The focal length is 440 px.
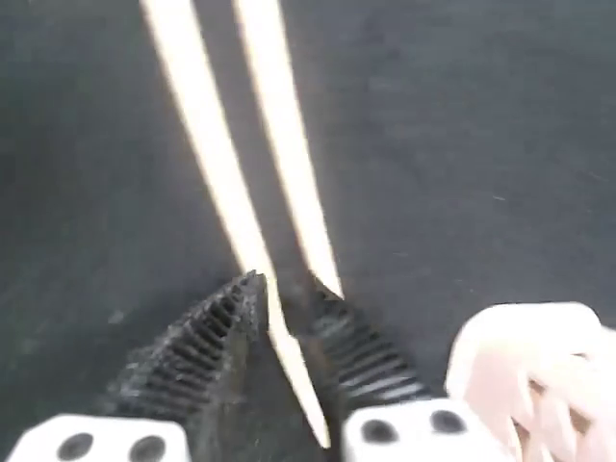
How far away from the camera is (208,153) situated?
0.393 ft

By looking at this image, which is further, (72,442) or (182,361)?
(182,361)

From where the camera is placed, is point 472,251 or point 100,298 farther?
point 472,251

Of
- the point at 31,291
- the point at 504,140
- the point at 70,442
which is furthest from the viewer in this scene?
the point at 504,140

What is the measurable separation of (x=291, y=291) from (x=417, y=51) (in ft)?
0.27

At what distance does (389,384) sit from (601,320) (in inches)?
5.87

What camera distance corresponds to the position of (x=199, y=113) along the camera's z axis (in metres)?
0.12

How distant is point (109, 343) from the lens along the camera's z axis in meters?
0.12

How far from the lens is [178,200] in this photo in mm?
120

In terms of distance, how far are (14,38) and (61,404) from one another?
0.10 meters

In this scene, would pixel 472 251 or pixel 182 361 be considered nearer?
pixel 182 361

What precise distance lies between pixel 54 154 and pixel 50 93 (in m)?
0.01

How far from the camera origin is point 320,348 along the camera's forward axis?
0.325ft

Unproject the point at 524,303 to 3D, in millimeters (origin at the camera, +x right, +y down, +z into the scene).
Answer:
(86, 31, 171)

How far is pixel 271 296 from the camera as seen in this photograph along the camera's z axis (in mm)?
132

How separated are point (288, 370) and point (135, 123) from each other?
8.7 cm

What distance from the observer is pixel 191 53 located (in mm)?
112

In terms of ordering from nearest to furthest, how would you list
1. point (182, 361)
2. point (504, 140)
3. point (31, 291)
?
point (182, 361)
point (31, 291)
point (504, 140)

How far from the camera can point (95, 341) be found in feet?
0.41

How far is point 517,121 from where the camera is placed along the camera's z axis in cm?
14.8

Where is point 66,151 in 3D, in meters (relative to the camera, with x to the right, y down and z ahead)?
(-0.058, -0.018, 0.109)

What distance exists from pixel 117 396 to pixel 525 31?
15.2 cm

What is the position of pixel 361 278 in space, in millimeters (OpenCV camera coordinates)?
(20, 18, 145)
